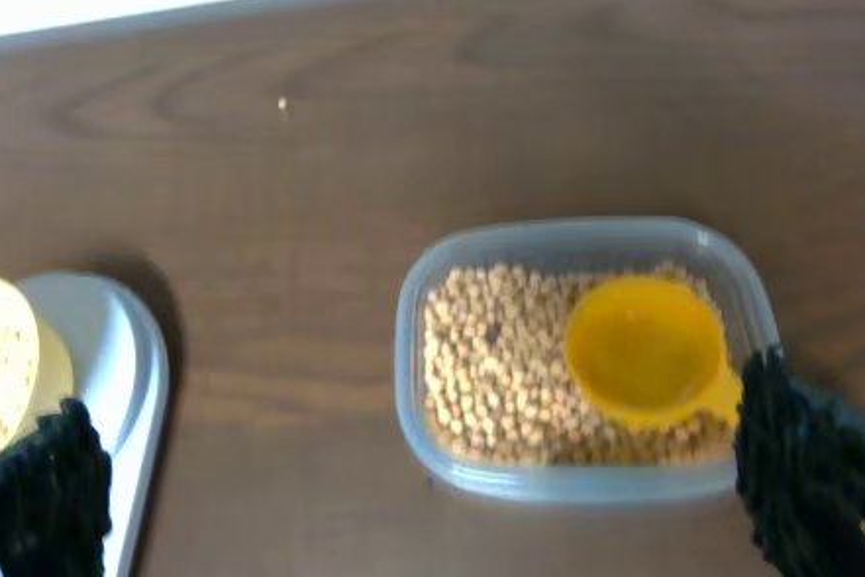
Question: how much do we shift the wrist sideways to center the fingers on the yellow scoop seen at (646, 344)
Use inches. A rough figure will do.
Answer: 4 inches right

Question: Side of the white scale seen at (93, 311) with respect to the end effector: left or right?
Answer: Left

Question: Forward distance along the gripper's axis, fingertips to the yellow scoop seen at (646, 344), in inches? A rough figure will do.
Answer: Roughly 6 inches

